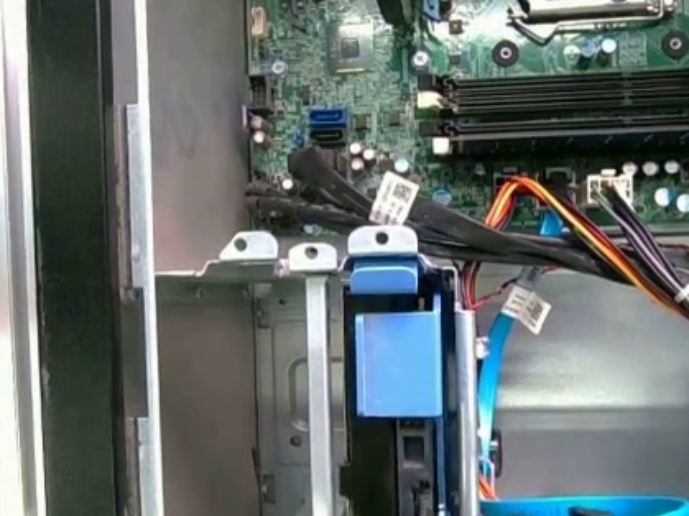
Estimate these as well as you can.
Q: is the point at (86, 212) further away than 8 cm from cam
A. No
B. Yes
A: B. Yes
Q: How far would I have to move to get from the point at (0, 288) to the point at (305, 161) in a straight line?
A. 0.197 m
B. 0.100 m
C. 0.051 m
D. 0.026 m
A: A. 0.197 m
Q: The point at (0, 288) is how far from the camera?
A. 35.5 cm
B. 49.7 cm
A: A. 35.5 cm
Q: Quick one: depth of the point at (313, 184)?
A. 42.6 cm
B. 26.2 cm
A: B. 26.2 cm
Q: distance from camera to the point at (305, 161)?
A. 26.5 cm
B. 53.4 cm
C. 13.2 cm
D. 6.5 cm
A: A. 26.5 cm
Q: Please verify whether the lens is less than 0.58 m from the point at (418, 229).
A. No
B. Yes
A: B. Yes
